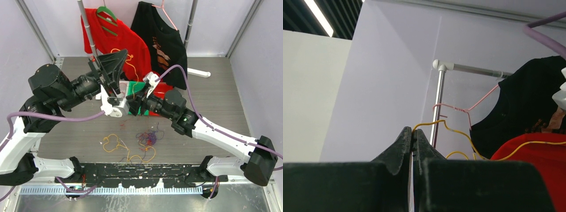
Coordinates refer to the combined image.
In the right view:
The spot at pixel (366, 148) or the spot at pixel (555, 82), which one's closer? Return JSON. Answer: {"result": "spot at pixel (555, 82)"}
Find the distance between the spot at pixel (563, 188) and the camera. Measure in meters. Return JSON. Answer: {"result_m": 0.449}
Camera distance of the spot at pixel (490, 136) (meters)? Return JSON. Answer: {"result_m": 0.617}
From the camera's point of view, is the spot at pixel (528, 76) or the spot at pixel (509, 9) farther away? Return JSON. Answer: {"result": "spot at pixel (509, 9)"}
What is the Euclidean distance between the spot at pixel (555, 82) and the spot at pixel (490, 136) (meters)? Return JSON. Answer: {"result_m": 0.243}
